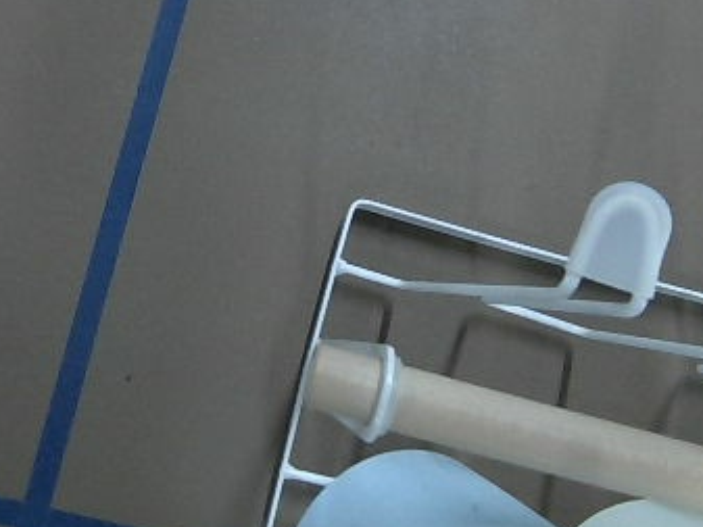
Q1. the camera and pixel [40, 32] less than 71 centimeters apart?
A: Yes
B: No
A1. A: Yes

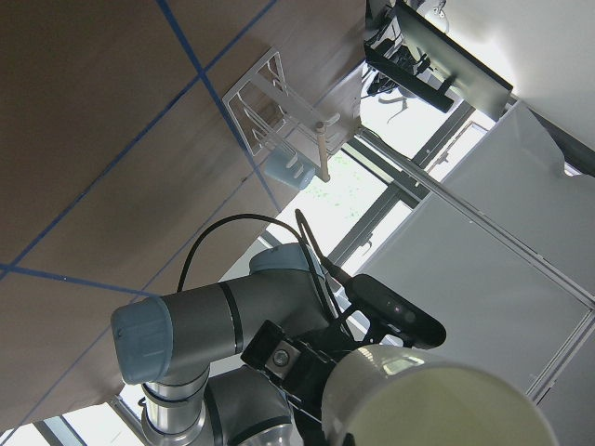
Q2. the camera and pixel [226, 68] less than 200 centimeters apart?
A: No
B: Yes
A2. B: Yes

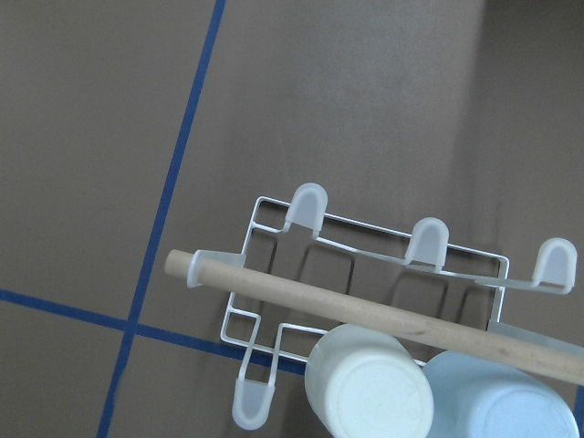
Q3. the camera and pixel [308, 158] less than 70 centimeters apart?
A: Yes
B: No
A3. A: Yes

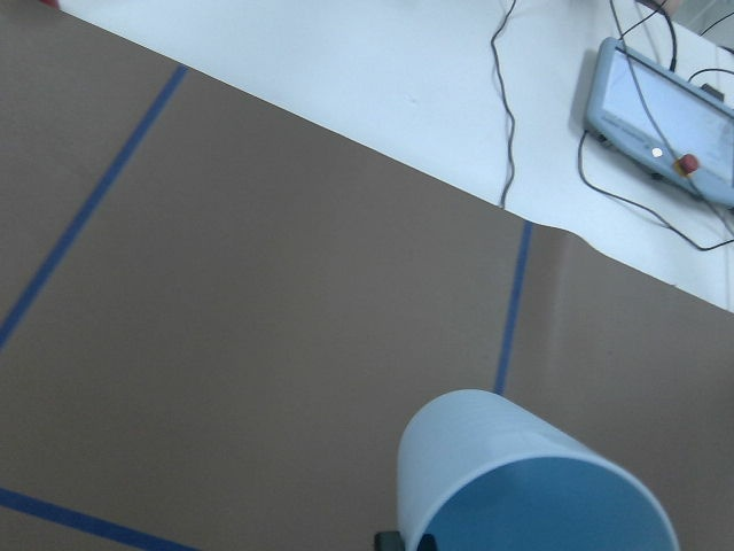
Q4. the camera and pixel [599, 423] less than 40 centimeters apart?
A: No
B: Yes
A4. A: No

